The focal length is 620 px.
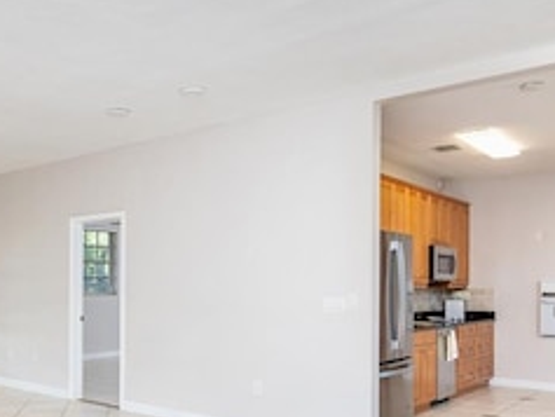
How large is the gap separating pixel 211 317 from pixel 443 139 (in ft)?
9.41

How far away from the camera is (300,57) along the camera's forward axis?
13.3ft

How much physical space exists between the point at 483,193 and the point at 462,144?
2372mm

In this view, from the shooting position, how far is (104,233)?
23.3 ft

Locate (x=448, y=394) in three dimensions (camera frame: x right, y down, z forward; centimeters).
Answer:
(177, 204, 690)

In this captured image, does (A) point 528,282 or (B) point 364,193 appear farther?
(A) point 528,282

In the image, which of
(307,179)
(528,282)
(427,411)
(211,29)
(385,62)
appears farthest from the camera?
(528,282)

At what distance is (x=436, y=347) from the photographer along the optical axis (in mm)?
6709

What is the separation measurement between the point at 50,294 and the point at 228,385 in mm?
2550

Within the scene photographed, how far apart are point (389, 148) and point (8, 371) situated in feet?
16.5

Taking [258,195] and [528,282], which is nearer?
[258,195]

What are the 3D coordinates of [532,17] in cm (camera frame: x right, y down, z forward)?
(126, -94, 371)

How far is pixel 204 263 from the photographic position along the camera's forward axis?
214 inches

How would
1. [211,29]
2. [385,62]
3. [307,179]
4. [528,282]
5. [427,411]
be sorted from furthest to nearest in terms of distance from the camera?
[528,282] > [427,411] > [307,179] > [385,62] > [211,29]

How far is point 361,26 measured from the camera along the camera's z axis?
144 inches

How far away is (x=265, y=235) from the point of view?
513cm

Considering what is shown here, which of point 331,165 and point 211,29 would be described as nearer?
point 211,29

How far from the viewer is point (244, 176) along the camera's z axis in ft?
17.4

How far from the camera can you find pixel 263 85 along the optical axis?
14.9ft

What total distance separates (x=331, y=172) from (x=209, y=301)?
1520 mm

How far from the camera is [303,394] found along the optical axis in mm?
4764

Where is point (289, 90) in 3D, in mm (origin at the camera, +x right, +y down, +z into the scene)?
(31, -815, 4699)

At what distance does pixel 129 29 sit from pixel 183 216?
7.89ft
